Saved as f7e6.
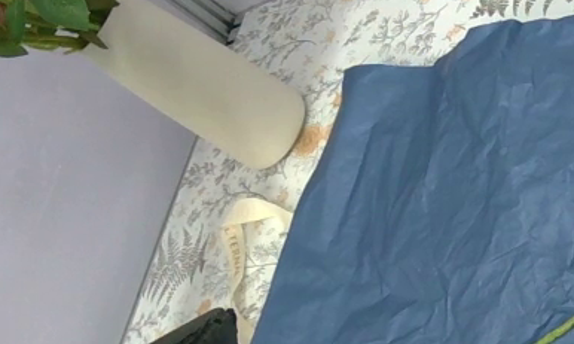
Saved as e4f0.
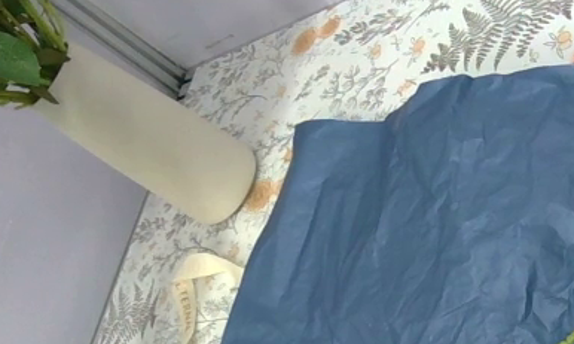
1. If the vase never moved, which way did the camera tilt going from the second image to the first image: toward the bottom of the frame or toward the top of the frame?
toward the bottom of the frame
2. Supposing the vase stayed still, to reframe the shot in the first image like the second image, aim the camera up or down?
up
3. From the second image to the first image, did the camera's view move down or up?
down
